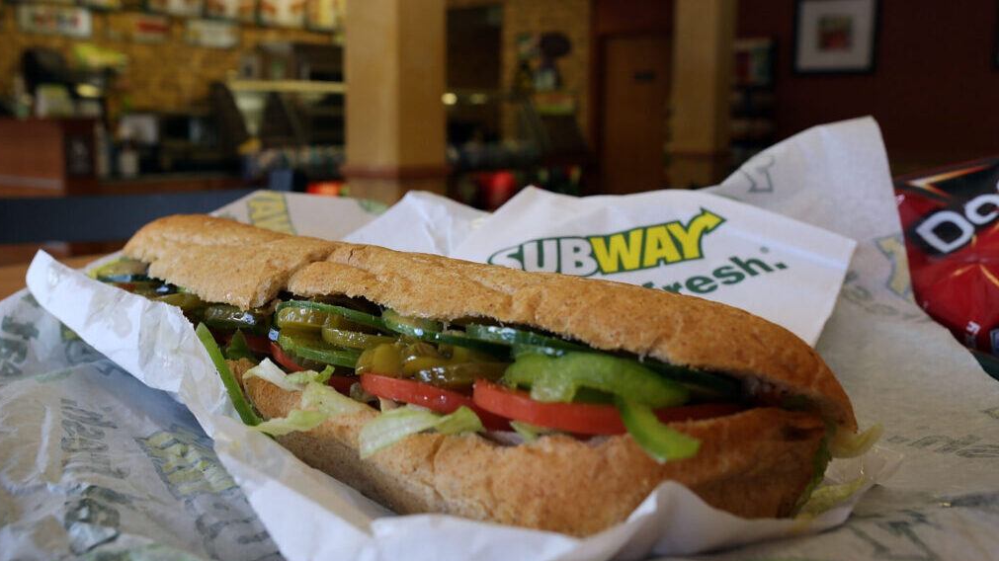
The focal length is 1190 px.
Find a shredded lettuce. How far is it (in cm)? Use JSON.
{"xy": [413, 425], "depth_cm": 37.5}
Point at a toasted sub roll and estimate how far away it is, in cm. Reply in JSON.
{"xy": [550, 305], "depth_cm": 37.5}
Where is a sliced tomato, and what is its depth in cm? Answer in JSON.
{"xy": [579, 412], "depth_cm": 34.5}
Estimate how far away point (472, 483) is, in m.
0.358
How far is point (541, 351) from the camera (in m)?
0.366
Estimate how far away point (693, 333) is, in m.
0.354
